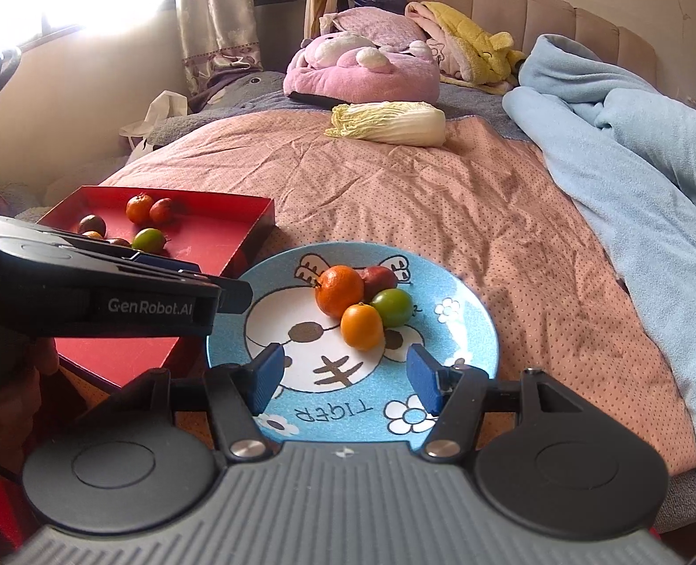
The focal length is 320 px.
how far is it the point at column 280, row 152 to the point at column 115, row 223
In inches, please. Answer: approximately 10.7in
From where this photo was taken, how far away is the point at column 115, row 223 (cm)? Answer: approximately 34.1cm
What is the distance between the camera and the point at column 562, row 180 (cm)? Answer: approximately 39.1cm
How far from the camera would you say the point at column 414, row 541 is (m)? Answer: approximately 0.035m
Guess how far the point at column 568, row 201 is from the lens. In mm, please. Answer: approximately 389mm
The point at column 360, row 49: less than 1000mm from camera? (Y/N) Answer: Y
